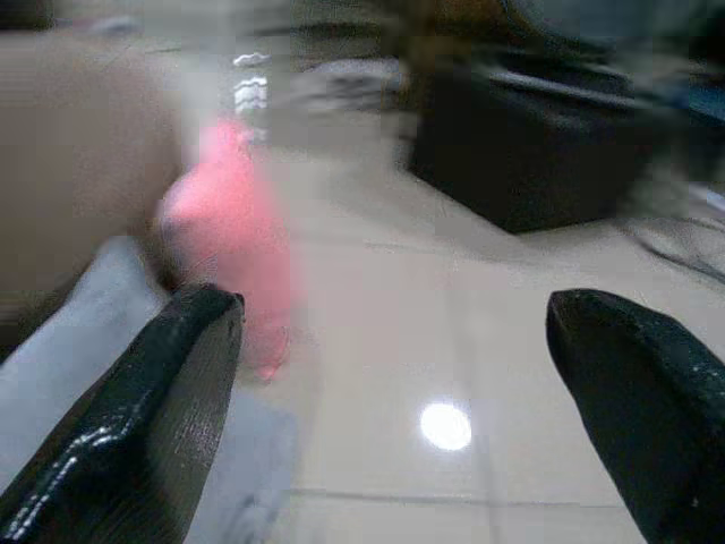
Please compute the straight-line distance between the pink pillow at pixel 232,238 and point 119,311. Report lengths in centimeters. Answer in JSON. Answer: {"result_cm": 17.4}
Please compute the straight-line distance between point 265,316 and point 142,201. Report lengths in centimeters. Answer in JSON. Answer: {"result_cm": 24.4}
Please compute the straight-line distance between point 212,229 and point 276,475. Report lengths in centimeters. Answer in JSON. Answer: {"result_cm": 32.2}
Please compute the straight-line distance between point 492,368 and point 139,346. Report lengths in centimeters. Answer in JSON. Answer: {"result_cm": 84.4}
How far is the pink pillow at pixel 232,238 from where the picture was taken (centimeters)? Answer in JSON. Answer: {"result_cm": 58.4}
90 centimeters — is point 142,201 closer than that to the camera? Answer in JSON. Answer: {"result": true}
